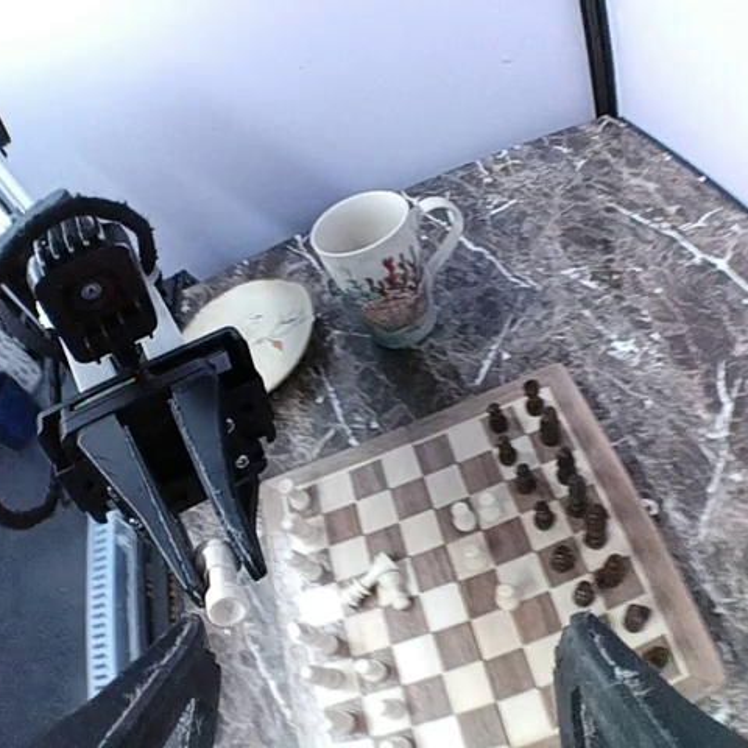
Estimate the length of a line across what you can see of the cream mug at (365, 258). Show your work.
Actual size: about 11.9 cm
Opposite edges: (312, 242), (431, 278)
Size in the image = sqrt((431 - 312)^2 + (278 - 242)^2) = 124 px
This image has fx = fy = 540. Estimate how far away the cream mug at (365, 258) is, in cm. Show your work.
Distance from the camera = focal length * actual size / size in the image = 540 * 11.9 / 124 = 51.8 cm
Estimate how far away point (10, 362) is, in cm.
66.6
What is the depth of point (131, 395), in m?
0.200
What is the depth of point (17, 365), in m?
0.677
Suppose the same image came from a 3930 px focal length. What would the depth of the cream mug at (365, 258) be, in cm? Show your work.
Distance from the camera = focal length * actual size / size in the image = 3930 * 11.9 / 124 = 377.2 cm
